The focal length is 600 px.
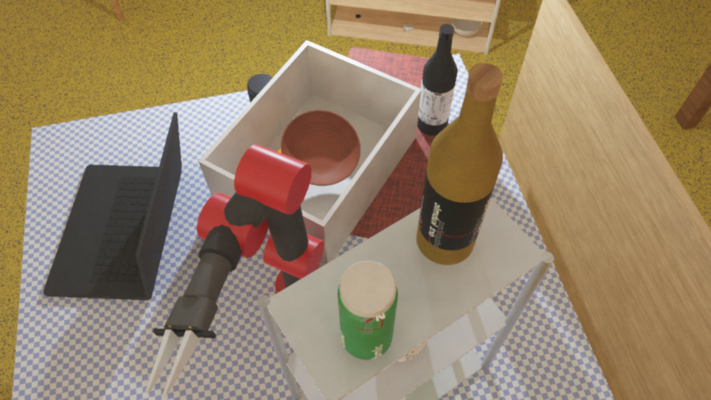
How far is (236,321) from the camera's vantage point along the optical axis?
1.212 meters

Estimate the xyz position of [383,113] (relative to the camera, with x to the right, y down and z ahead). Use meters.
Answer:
(0.067, -0.205, 1.437)

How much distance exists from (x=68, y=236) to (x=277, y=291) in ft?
1.594

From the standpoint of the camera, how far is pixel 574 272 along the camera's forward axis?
5.437 ft

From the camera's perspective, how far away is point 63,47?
102.32 inches

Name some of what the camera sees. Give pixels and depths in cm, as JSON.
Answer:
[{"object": "bowl", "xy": [323, 145], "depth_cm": 135.0}, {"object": "jar", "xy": [367, 309], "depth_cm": 58.0}, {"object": "bottle", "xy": [438, 85], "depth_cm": 131.2}, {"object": "laptop", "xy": [117, 228], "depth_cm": 131.4}]

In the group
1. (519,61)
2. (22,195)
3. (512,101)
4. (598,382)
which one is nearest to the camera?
(598,382)

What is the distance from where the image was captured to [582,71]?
140.8 centimetres

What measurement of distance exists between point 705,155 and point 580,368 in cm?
150.5

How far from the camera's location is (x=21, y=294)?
4.094ft

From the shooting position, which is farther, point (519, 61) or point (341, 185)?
point (519, 61)

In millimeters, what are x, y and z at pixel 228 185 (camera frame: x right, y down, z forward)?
(-257, -30, 1224)

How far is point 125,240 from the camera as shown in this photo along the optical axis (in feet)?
4.259

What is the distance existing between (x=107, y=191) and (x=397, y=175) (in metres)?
0.664

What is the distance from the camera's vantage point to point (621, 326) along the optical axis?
4.793ft

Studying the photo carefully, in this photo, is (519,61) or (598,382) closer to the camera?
(598,382)

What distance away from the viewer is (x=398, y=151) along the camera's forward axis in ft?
4.514

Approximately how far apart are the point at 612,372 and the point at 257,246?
1.073 m
